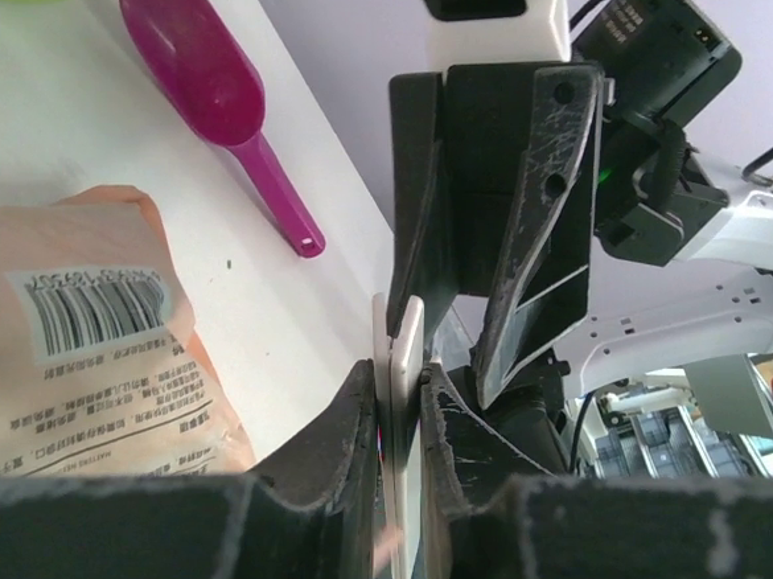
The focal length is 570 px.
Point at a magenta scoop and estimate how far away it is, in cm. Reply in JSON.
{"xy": [200, 65], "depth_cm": 37.4}
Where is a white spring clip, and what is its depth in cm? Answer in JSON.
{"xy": [403, 422], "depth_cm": 14.3}
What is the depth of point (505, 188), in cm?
22.8
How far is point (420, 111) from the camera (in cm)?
21.4
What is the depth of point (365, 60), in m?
0.687
